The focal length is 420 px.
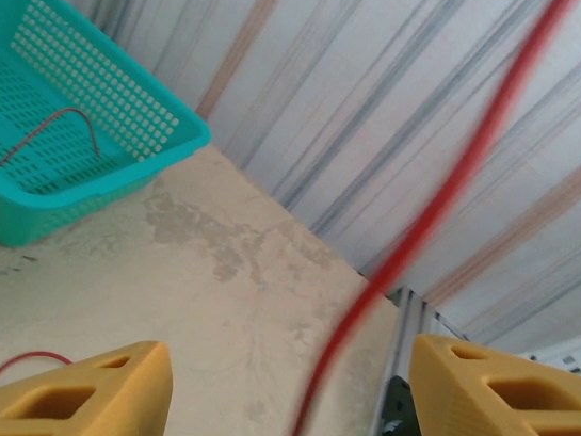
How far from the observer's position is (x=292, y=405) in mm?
435

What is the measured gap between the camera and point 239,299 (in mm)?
492

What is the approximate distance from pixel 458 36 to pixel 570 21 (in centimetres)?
13.1

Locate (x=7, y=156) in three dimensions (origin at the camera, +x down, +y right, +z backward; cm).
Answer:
(-6.4, -29.2, -41.8)

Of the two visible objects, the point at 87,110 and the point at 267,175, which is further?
the point at 267,175

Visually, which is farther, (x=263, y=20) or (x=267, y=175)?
(x=267, y=175)

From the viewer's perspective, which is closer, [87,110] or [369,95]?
[87,110]

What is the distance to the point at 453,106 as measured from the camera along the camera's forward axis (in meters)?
0.600

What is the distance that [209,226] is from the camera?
0.547 m

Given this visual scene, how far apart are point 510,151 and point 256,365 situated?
0.459 metres

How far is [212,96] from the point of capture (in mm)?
729

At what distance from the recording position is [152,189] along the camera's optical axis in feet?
1.747

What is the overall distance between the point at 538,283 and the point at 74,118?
0.718 metres

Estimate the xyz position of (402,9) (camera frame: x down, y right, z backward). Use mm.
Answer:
(-295, 158, -576)

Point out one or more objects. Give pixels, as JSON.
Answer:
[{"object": "red cable", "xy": [448, 190]}, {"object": "red wire", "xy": [47, 122]}]

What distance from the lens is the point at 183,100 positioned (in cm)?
75.4

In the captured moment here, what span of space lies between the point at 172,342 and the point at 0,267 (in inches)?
6.50

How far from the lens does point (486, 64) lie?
1.855 feet
